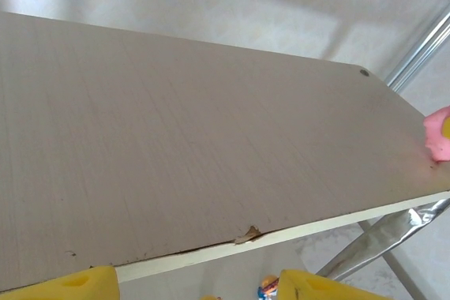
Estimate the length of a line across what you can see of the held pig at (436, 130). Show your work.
Real size: about 4.3 cm
Endpoints: (436, 111), (436, 161)
Apparent size = 161 - 111 = 50 px
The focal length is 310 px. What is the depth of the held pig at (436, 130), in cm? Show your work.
Depth = focal length * real size / apparent size = 310 * 4.3 / 50 = 26.7 cm
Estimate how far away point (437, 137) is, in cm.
25.8
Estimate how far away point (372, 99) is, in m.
0.325
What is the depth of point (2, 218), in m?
0.111
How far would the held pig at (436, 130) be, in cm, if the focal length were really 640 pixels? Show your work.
Depth = focal length * real size / apparent size = 640 * 4.3 / 50 = 55.0 cm
